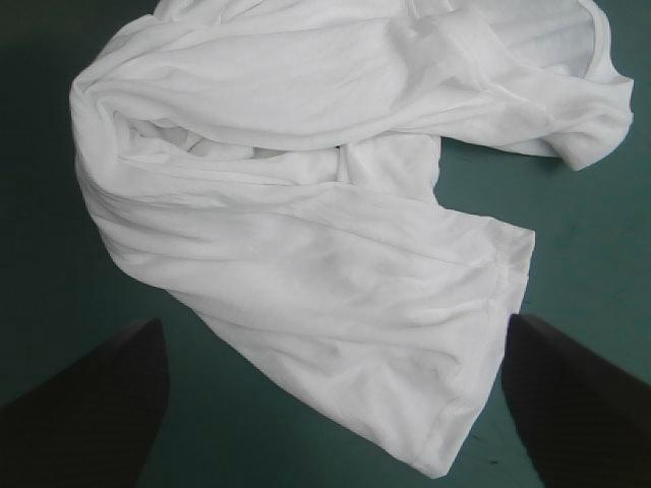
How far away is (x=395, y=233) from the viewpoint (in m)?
0.303

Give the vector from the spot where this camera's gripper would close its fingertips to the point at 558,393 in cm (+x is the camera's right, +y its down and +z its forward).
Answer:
(4.3, 0.1, -2.6)

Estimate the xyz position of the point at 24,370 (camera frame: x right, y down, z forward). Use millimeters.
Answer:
(-172, 87, 292)

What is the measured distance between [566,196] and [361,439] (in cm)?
19.9

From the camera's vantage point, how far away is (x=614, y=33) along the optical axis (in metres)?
0.324

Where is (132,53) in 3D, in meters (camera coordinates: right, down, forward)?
(-0.092, -0.080, 0.242)

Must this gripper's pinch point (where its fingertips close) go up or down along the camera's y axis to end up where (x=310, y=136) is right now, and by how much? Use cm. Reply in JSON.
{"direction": "up", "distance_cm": 7.8}

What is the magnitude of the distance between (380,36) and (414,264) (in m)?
0.135

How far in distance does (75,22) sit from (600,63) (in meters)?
0.320

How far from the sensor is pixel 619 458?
0.077 m

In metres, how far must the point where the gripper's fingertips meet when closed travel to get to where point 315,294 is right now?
0.180

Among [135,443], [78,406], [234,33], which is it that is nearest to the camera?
[78,406]

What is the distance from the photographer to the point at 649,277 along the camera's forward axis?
12.79 inches

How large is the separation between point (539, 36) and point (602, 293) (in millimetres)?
166

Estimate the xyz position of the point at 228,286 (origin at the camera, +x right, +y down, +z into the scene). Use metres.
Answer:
(-0.056, 0.039, 0.295)

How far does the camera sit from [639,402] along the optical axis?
8.0 cm

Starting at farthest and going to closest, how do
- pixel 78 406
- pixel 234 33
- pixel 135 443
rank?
pixel 234 33
pixel 135 443
pixel 78 406

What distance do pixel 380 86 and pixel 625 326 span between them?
8.59 inches

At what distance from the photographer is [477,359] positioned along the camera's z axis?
0.308 meters

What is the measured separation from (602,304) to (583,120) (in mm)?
117

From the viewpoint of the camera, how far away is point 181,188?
0.248 meters

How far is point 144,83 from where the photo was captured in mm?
240

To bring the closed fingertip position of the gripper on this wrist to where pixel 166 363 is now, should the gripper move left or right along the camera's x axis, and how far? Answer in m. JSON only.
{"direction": "left", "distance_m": 0.040}

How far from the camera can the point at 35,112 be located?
0.295 meters

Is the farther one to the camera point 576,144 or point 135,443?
point 576,144

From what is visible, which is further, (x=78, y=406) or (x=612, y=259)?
(x=612, y=259)

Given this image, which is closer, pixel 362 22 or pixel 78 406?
pixel 78 406
